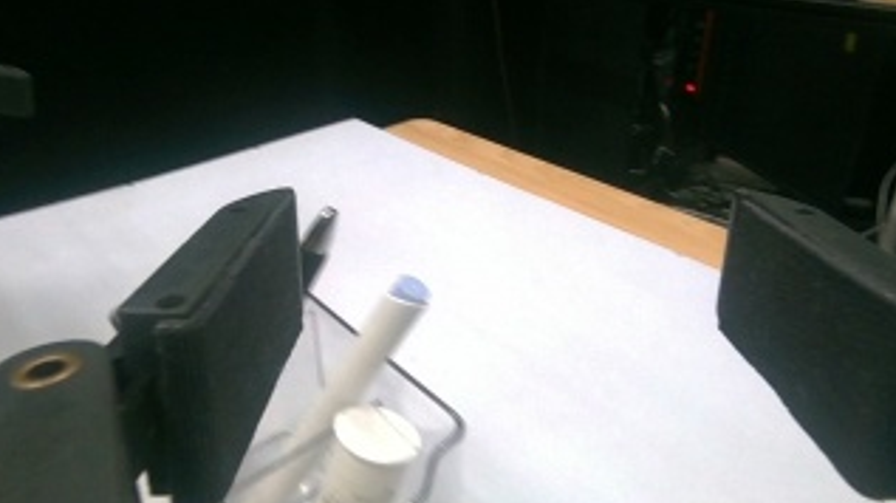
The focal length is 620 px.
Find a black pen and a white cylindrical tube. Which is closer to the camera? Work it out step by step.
Black pen: pixel (317, 241), depth: about 21.8 cm
White cylindrical tube: pixel (380, 442), depth: about 18.3 cm
Depths: 18.3 < 21.8
Closer to the camera: white cylindrical tube
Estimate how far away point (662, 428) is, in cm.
30.2
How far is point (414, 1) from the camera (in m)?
1.32
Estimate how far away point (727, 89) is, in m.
2.09
